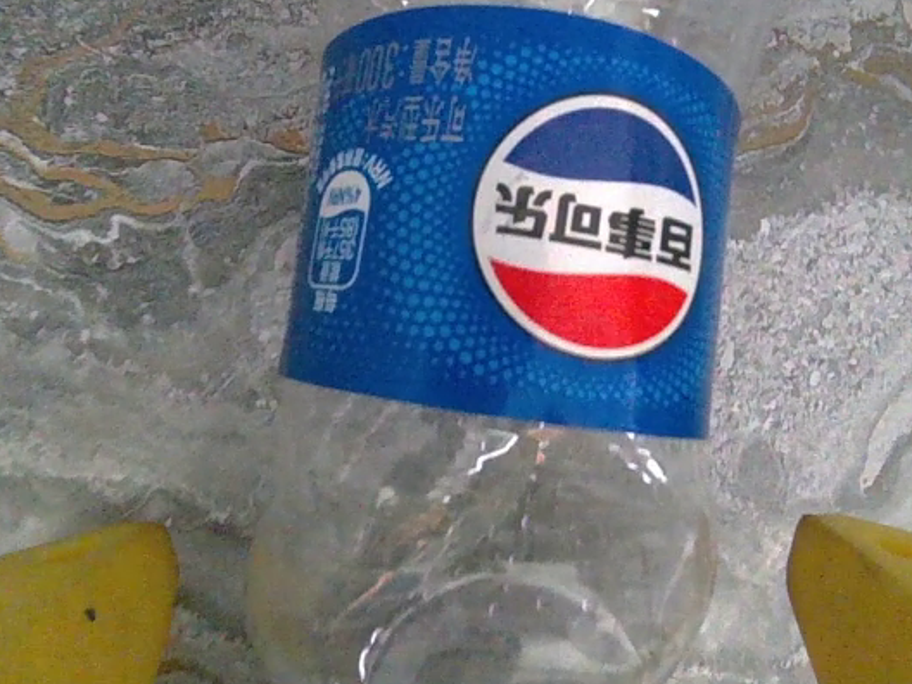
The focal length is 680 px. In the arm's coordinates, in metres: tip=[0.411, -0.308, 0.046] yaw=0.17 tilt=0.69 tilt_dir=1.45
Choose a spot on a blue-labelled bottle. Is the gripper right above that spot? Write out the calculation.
Blue-labelled bottle: pixel (486, 543)
Where the gripper would land: (479, 558)
Gap right in the image ~ -0.005 m
Gap up in the image ~ 0.005 m
Image right, in the arm's axes = (cos(yaw), sin(yaw)) = (cos(0.17), sin(0.17)) = (0.986, 0.169)
Image up, in the arm's axes = (-sin(yaw), cos(yaw)) = (-0.169, 0.986)
Move = gap right * image right + gap up * image up = -0.005 * (0.986, 0.169) + 0.005 * (-0.169, 0.986) = (-0.006, 0.004) m
New position = tip + move = (0.411, -0.308) + (-0.006, 0.004) = (0.405, -0.304) m
Distance to move = sqrt((-0.006)**2 + 0.004**2) = 0.007 m
Lined up (within 0.02 m)? 0.007 < 0.02, so yes
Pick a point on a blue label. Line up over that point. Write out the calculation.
Blue label: pixel (513, 240)
Where the gripper would land: (479, 558)
Gap right in the image ~ -0.004 m
Gap up in the image ~ 0.034 m
Image right, in the arm's axes = (cos(yaw), sin(yaw)) = (cos(0.17), sin(0.17)) = (0.986, 0.169)
Image up, in the arm's axes = (-sin(yaw), cos(yaw)) = (-0.169, 0.986)
Move = gap right * image right + gap up * image up = -0.004 * (0.986, 0.169) + 0.034 * (-0.169, 0.986) = (-0.010, 0.033) m
New position = tip + move = (0.411, -0.308) + (-0.010, 0.033) = (0.401, -0.275) m
Distance to move = sqrt((-0.010)**2 + 0.033**2) = 0.034 m
Already lined up (within 0.02 m)? 0.034 >= 0.02, so no
